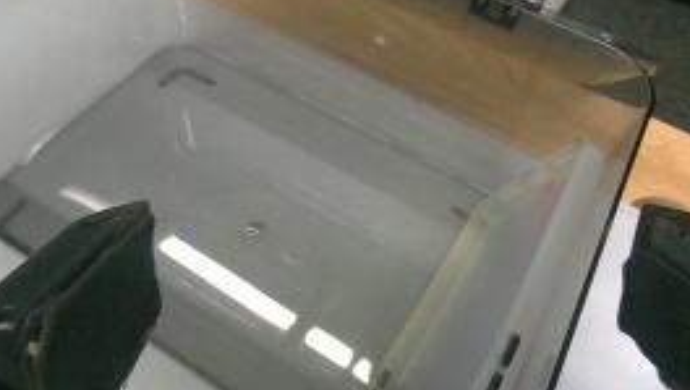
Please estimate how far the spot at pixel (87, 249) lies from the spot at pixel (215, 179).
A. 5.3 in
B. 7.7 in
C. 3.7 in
B.

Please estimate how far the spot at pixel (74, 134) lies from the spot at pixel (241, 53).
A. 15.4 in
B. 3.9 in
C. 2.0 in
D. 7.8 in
B.

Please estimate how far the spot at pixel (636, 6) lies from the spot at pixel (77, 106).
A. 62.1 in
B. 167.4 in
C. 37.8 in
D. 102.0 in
A.

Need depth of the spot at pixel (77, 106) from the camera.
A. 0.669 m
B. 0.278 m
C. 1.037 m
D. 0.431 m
B.

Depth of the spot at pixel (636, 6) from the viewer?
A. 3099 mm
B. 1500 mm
B.

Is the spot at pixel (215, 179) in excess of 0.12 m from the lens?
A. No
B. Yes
B.

